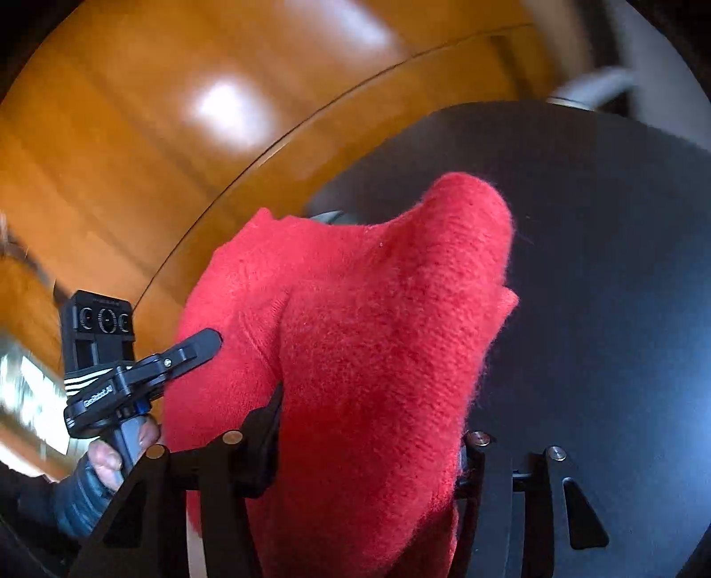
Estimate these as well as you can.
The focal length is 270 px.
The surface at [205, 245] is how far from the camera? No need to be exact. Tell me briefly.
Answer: Roughly 807 millimetres.
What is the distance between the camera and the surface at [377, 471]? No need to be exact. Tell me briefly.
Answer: 62 millimetres, roughly.
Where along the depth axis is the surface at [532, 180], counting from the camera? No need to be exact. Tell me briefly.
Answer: Estimated at 222 millimetres.
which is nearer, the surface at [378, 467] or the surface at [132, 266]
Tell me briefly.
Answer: The surface at [378, 467] is closer.
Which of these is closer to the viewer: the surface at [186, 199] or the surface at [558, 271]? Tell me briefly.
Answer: The surface at [558, 271], I think.
